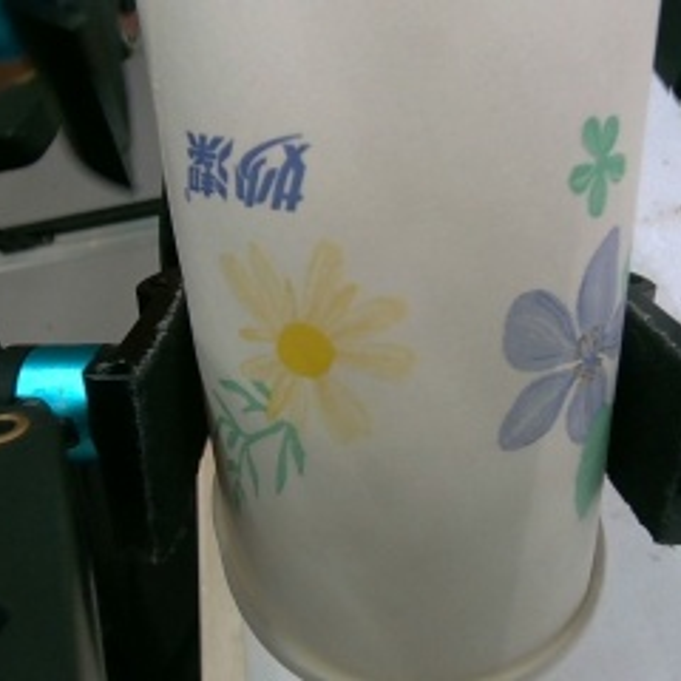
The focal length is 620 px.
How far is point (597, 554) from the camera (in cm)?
10.0
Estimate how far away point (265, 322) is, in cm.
7.2
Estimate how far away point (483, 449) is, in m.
0.074
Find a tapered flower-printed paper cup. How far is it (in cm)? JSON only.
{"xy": [401, 137], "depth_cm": 6.0}
